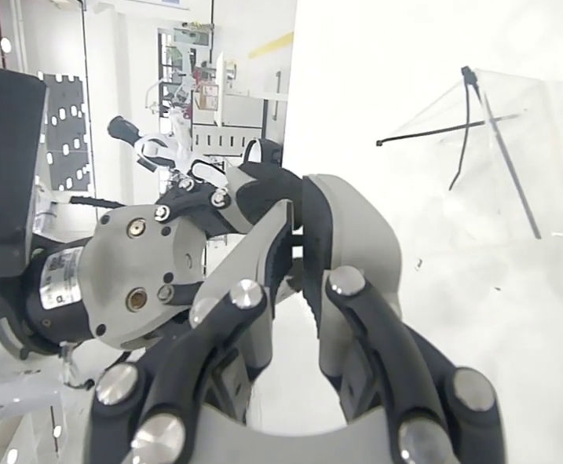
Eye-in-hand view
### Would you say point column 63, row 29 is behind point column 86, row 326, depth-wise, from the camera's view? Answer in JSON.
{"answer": true}

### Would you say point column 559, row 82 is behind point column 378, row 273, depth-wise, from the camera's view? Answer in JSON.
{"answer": true}

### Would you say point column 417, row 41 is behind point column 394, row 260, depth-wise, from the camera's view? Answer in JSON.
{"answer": true}

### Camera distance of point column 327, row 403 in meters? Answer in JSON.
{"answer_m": 0.430}

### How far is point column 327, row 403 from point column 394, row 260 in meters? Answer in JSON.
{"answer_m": 0.383}

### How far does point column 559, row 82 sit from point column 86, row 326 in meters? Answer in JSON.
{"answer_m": 0.273}

